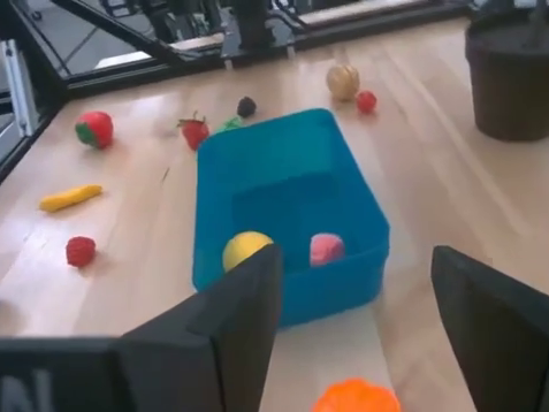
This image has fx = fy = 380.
- camera to the orange fruit near (353,398) distance pls
- 0.198 m
- which way in the cam pic up or down so the jaws face the orange fruit near (353,398)
- down
